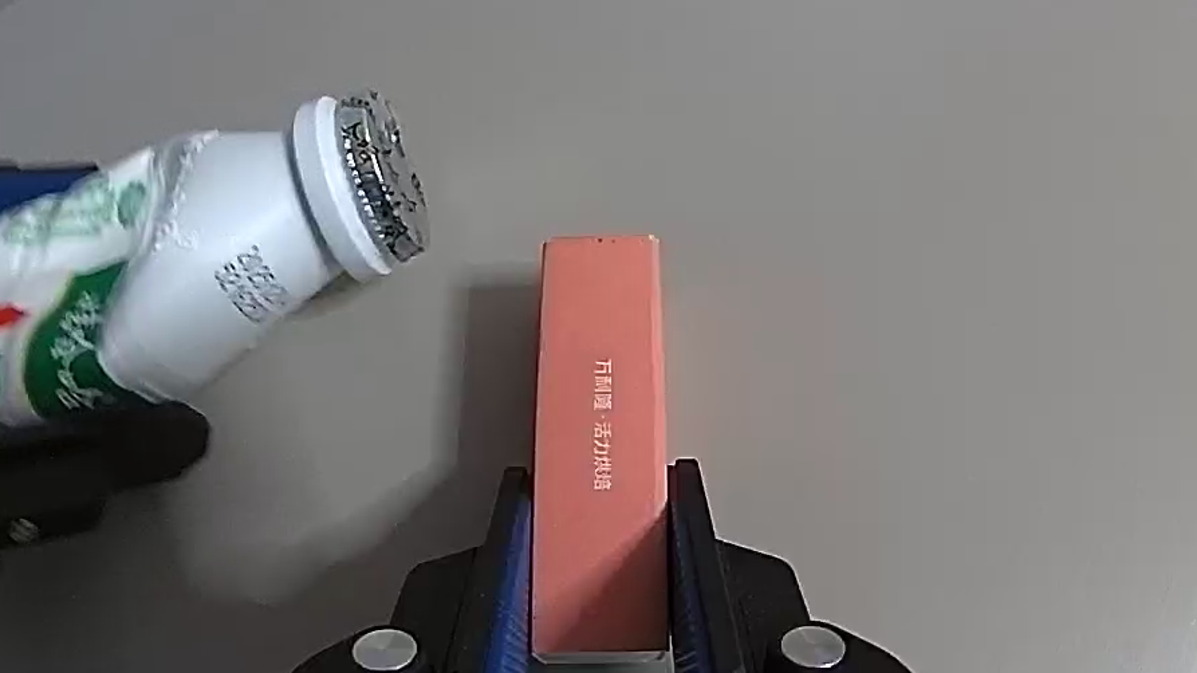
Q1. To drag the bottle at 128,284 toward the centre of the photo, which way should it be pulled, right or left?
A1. Right.

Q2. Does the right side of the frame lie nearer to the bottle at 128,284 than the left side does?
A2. No.

